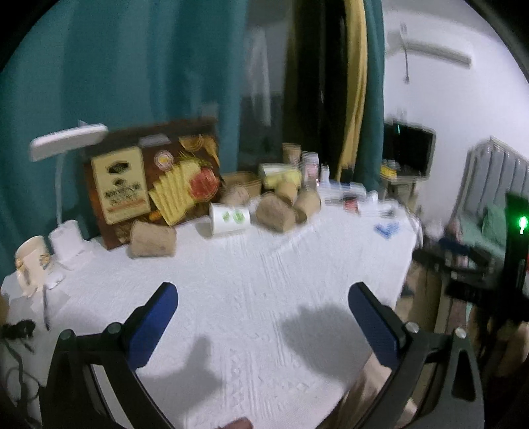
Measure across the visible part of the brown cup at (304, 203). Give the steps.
Real span ≈ 6.2 cm
Opposite edges: (298, 195), (313, 214)
Apparent span = sqrt((313 - 298)^2 + (214 - 195)^2) = 24 px
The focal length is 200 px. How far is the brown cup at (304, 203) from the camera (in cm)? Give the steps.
Depth = focal length * real span / apparent span = 200 * 6.2 / 24 = 51.7 cm
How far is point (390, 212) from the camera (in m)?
0.578
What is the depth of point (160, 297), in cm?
9.0
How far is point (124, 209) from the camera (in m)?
0.375
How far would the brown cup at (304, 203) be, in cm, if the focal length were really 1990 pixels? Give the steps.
Depth = focal length * real span / apparent span = 1990 * 6.2 / 24 = 514.1 cm
